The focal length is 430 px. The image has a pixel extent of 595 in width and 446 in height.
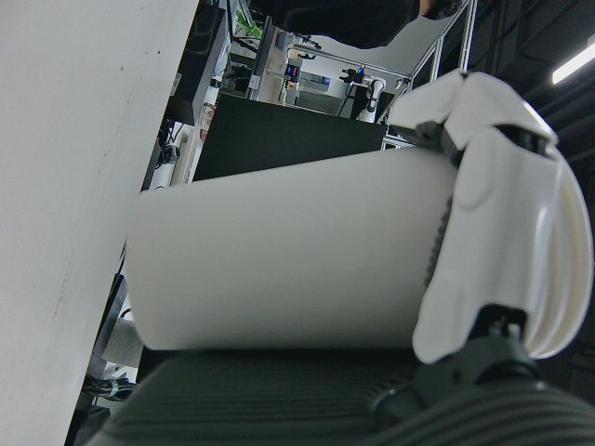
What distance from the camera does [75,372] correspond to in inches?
18.97

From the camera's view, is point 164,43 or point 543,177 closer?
point 543,177

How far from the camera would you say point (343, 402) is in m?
0.089

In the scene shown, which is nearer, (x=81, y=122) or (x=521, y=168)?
(x=521, y=168)

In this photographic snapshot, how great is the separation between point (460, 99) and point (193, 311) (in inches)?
3.22

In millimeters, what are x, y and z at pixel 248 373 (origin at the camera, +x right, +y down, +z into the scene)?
(-12, 36, 106)

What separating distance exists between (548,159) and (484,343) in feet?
0.117

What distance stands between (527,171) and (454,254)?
0.019 m

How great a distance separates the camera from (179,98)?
0.757 m

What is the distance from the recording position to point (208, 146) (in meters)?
0.778

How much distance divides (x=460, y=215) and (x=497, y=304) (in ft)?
0.057

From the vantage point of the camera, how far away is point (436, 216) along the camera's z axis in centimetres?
9.9

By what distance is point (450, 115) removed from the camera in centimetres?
9.4

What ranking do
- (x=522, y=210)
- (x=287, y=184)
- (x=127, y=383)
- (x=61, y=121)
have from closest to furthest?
(x=522, y=210) < (x=287, y=184) < (x=61, y=121) < (x=127, y=383)

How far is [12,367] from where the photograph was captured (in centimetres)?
34.5

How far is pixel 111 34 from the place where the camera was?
1.234ft

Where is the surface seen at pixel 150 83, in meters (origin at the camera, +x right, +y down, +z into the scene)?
(-0.171, -0.165, 0.497)

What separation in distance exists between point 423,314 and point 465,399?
0.061ft

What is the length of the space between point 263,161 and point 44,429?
501 millimetres

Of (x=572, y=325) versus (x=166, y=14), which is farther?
(x=166, y=14)

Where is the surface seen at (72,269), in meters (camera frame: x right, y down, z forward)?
(-0.216, 0.042, 0.413)

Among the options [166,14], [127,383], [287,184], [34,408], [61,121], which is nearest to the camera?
[287,184]

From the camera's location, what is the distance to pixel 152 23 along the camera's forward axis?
18.12 inches
